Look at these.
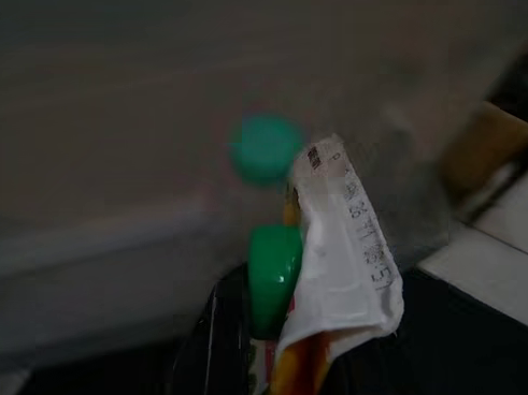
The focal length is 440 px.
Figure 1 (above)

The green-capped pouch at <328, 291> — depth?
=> 73 millimetres
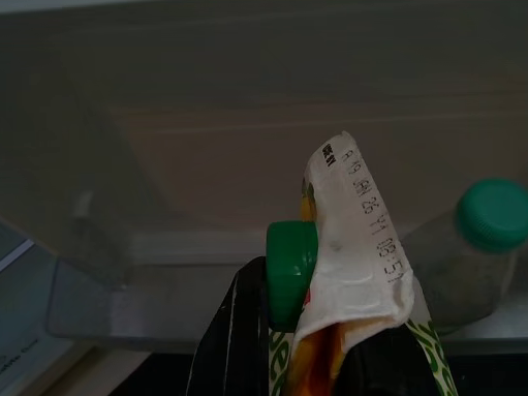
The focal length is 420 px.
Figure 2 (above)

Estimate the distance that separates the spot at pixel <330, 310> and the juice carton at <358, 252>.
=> 12 millimetres
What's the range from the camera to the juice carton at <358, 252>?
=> 74 millimetres
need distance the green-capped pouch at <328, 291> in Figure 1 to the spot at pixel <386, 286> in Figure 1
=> 9 millimetres
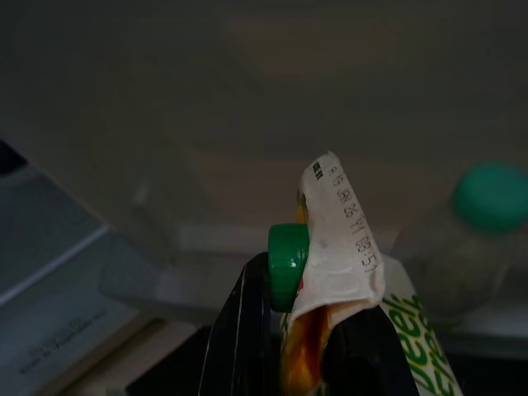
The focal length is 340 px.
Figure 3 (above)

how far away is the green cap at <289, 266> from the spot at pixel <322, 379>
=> 25 millimetres
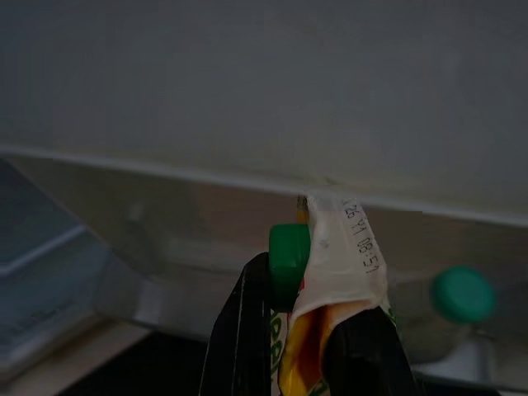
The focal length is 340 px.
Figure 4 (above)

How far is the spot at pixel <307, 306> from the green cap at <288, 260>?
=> 17 millimetres
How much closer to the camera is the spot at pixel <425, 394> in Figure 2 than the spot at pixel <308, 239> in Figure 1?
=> 20 millimetres
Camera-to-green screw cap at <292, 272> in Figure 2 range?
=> 82 millimetres
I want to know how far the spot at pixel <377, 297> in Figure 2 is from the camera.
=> 68 millimetres
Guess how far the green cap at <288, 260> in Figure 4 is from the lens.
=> 85 millimetres
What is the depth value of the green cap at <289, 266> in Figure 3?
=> 82 millimetres
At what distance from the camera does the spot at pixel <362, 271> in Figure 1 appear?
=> 74 millimetres
